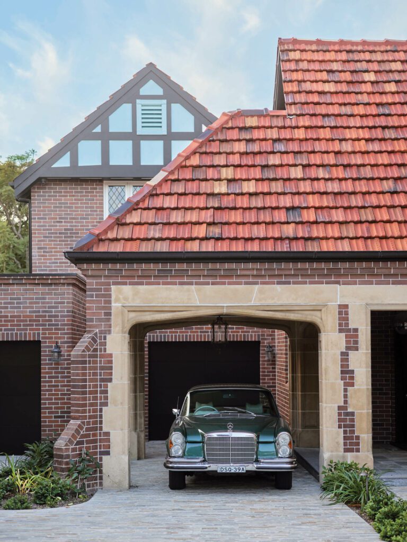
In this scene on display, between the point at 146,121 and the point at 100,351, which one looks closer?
the point at 100,351

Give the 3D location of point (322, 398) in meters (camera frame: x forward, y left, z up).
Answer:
(10.23, -1.82, -1.95)

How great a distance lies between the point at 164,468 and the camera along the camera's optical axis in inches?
467

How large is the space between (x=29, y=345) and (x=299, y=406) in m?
5.66

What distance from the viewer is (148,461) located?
497 inches

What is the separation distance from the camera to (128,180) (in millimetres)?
16125

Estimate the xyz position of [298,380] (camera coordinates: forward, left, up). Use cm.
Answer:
(1384, -195, -226)

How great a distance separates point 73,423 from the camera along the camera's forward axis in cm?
974

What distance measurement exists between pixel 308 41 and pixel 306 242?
5.85 m

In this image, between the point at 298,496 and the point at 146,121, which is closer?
the point at 298,496

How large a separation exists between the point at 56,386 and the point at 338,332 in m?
5.85

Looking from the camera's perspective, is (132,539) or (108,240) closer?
(132,539)

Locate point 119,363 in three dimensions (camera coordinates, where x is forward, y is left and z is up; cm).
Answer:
(1004, 126, -139)

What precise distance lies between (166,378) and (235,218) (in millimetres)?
6403

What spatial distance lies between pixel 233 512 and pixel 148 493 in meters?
1.70

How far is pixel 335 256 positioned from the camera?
10.1m

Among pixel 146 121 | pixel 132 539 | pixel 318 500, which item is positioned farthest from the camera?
pixel 146 121

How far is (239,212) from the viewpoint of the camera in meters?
10.8

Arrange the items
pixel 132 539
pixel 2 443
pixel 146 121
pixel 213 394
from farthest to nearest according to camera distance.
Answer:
pixel 146 121
pixel 2 443
pixel 213 394
pixel 132 539

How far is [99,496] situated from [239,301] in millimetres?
3449

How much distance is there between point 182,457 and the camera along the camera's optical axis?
9406mm

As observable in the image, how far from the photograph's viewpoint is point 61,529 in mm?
7625

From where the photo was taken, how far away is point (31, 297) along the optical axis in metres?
13.1
